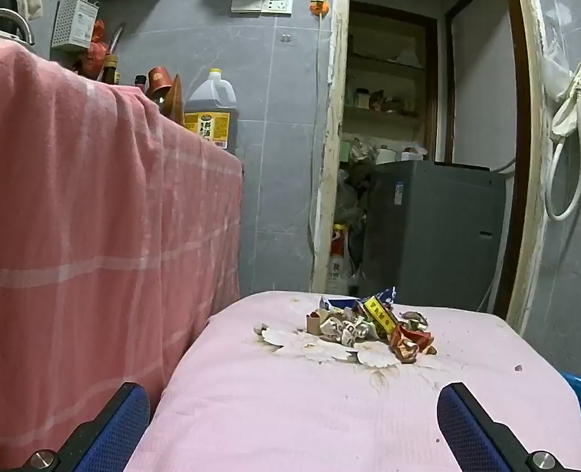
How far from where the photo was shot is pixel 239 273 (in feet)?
2.98

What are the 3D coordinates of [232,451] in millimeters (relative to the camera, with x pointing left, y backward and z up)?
(41, -201, -147)

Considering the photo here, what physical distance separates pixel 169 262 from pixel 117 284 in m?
0.12

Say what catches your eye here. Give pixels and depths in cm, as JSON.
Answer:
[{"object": "grey boxy appliance", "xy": [433, 230], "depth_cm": 126.8}, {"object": "salmon-pink checked towel", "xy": [9, 247], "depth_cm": 11.9}]

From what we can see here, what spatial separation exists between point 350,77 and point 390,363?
214.3 centimetres

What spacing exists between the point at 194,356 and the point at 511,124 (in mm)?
1571

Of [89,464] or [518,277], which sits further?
[518,277]

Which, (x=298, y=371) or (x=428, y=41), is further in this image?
(x=428, y=41)

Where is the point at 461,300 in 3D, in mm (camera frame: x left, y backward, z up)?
(-729, -1313, -253)

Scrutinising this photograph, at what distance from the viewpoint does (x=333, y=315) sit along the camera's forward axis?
410mm

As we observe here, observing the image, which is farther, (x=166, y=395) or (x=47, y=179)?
(x=166, y=395)

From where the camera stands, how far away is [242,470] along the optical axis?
0.18 meters

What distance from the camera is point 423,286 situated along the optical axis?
4.250 feet

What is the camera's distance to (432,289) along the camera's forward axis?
1299 mm

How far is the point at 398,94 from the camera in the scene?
6.894 feet

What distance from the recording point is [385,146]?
2.14 metres

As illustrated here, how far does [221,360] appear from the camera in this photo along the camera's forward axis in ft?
1.06

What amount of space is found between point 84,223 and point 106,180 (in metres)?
0.03
